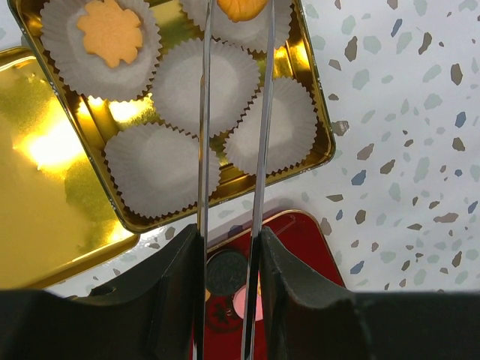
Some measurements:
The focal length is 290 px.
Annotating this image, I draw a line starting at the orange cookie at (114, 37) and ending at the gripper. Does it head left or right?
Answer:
right
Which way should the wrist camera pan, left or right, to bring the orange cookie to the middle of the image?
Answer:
left
